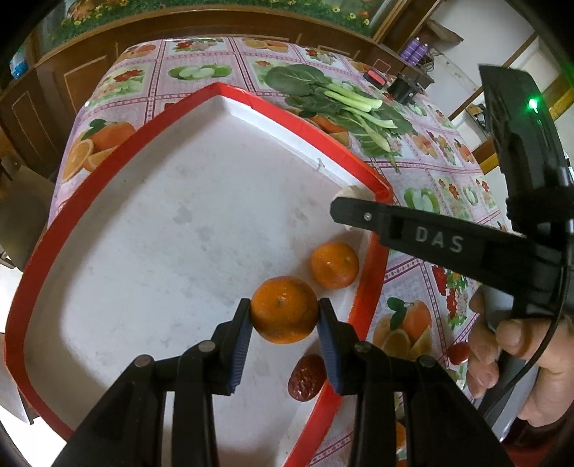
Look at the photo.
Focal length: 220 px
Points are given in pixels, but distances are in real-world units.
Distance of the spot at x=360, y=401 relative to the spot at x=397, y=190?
roughly 23.9 centimetres
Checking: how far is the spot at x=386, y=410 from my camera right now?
roughly 4.5 centimetres
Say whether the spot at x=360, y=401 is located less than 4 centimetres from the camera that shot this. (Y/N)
N
